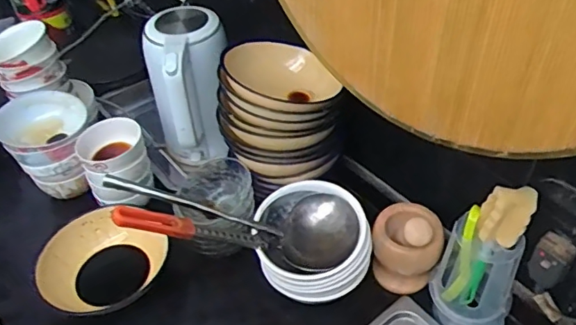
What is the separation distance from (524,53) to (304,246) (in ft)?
1.422

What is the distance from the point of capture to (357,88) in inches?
23.48

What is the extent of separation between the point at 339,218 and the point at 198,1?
516mm

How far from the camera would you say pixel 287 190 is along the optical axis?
811 mm

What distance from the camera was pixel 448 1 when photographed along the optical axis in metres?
0.454

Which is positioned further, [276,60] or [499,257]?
[276,60]

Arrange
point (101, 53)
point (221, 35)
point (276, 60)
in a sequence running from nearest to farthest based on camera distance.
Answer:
point (276, 60)
point (221, 35)
point (101, 53)

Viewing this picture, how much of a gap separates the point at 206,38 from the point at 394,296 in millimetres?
513

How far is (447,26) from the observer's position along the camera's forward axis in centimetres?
46.9

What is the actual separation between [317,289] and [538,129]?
0.386 meters

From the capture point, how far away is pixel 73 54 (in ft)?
3.872

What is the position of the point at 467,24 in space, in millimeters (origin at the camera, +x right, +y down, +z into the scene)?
(158, -121, 456)

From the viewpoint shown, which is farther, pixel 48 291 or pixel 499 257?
pixel 48 291

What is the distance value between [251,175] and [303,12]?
31.9 cm

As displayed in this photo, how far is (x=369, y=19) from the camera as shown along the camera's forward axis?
518 millimetres

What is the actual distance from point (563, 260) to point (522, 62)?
29.1 cm

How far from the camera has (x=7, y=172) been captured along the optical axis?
3.224 ft

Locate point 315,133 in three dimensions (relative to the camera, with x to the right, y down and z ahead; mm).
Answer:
(42, -43, 779)

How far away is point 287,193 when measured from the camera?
0.811 m

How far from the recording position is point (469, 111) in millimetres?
516

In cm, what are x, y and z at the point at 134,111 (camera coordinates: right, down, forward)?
(-32.7, -11.0, 113.9)

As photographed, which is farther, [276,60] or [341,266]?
[276,60]

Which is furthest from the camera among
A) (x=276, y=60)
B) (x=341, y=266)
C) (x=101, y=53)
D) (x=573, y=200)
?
(x=101, y=53)
